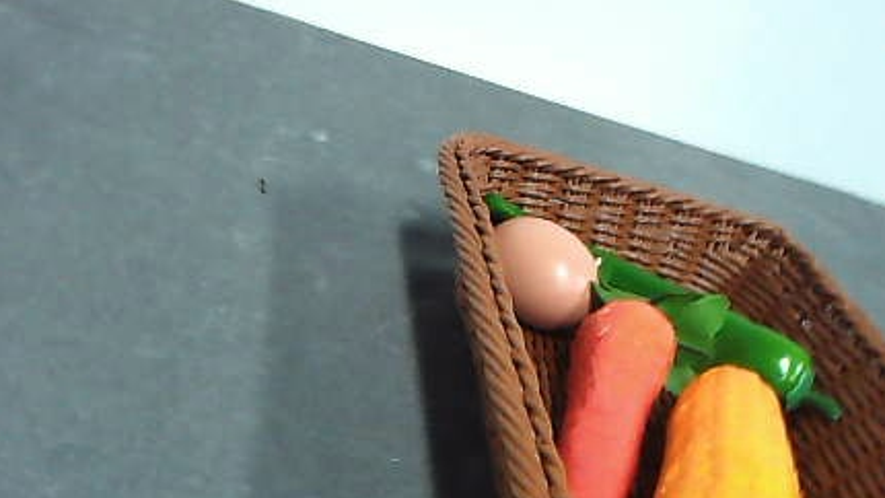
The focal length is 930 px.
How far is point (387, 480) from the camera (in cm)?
31.9
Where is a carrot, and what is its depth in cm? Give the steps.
Position in the image: (624, 346)
Opposite edges: (566, 408), (643, 433)
Size in pixels = √((643 − 566)² + (433 − 408)²) = 81 px
Physical size ≈ 2.8 cm
Depth = focal length × physical size ÷ size in pixels = 930 × 2.8 ÷ 81 = 32.1 cm
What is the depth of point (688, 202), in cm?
47.7
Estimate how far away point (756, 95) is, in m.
0.78
